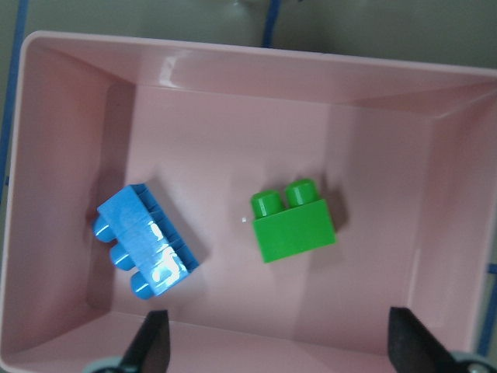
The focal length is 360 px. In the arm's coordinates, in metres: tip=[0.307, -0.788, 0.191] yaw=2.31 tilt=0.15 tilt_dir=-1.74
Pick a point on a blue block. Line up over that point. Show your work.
Blue block: pixel (146, 251)
Going straight down, the gripper lands at: (281, 260)
Error right in the picture ≈ -0.118 m
Error up in the picture ≈ 0.007 m
Picture right, in the arm's axes = (cos(yaw), sin(yaw)) = (cos(2.31), sin(2.31)) = (-0.674, 0.739)
Picture up, in the arm's axes = (-sin(yaw), cos(yaw)) = (-0.739, -0.674)
Move = error right * picture right + error up * picture up = -0.118 * (-0.674, 0.739) + 0.007 * (-0.739, -0.674) = (0.074, -0.092) m
Target = tip + move = (0.307, -0.788) + (0.074, -0.092) = (0.381, -0.880) m
Distance to move = sqrt(0.074^2 + (-0.092)^2) = 0.118 m
Lined up to begin with (within 0.02 m)? 0.118 >= 0.02, so no
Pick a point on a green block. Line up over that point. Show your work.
Green block: pixel (293, 226)
Going straight down, the gripper lands at: (281, 260)
Error right in the picture ≈ 0.011 m
Error up in the picture ≈ 0.028 m
Picture right, in the arm's axes = (cos(yaw), sin(yaw)) = (cos(2.31), sin(2.31)) = (-0.674, 0.739)
Picture up, in the arm's axes = (-sin(yaw), cos(yaw)) = (-0.739, -0.674)
Move = error right * picture right + error up * picture up = 0.011 * (-0.674, 0.739) + 0.028 * (-0.739, -0.674) = (-0.028, -0.011) m
Target = tip + move = (0.307, -0.788) + (-0.028, -0.011) = (0.279, -0.799) m
Distance to move = sqrt((-0.028)^2 + (-0.011)^2) = 0.030 m
Lined up to begin with (within 0.02 m)? 0.030 >= 0.02, so no
